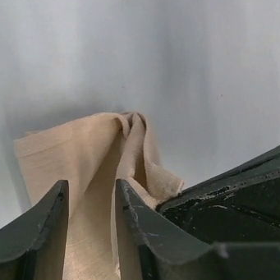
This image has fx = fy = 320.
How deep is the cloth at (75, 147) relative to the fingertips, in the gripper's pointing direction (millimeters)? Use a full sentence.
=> The gripper's remaining advance to be level with the cloth at (75, 147) is 47 millimeters.
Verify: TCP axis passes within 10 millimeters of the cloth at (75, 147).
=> Nope.
